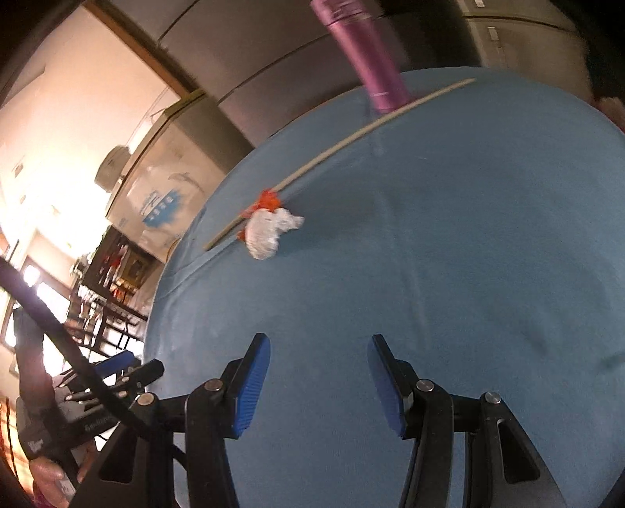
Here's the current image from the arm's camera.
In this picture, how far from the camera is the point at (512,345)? Around 10.3 centimetres.
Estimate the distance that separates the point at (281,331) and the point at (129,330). Around 279.0 centimetres.
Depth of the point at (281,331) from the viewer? Around 20.0 centimetres.
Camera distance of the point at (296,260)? Around 23.6 centimetres.
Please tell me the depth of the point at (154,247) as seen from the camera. Around 139.7 centimetres.
